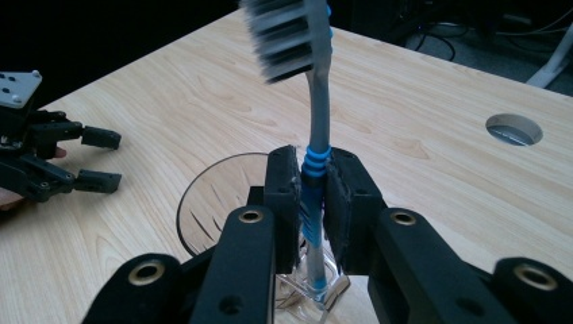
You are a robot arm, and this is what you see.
* **point (116, 47) camera distance:** 0.655 meters
* **point (291, 213)-to-point (470, 114) depth gap:** 0.251 meters
* **depth of point (93, 188):** 0.301 meters
* **closest to lens, point (289, 87) or point (556, 87):** Point (289, 87)
* **point (46, 228) distance from lens:** 0.302 meters
